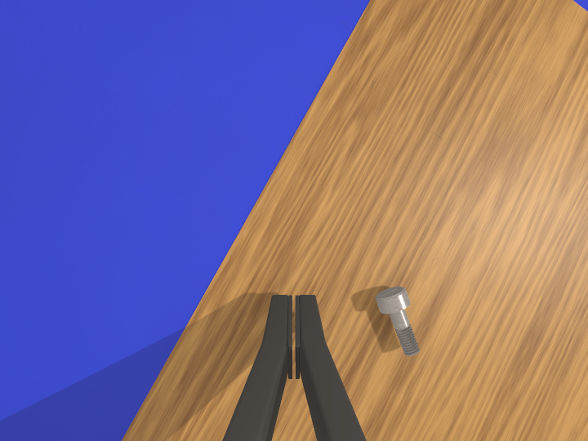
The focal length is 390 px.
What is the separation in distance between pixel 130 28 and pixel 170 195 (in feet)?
0.193

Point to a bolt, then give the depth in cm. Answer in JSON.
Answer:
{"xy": [396, 307], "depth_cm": 13.5}

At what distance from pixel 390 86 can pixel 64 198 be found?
0.123 m

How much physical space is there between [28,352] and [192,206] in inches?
2.76

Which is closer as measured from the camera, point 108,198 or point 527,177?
point 108,198

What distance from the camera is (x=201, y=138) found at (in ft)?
0.446

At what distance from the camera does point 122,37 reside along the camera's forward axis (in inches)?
5.20

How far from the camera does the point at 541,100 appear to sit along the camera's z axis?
6.29 inches

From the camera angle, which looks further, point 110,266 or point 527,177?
point 527,177

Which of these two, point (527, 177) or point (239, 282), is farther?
point (527, 177)

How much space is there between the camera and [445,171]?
152mm

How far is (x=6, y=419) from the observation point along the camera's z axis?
12.4 centimetres

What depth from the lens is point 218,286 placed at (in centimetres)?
13.6

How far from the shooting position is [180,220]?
0.134 meters

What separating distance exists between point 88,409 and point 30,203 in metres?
0.070

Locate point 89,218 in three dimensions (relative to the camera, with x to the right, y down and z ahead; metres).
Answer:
(-0.068, -0.001, 0.129)

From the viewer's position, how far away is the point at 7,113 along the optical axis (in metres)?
0.125

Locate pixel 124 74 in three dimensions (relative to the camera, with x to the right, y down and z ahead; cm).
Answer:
(-5.8, -5.0, 13.2)
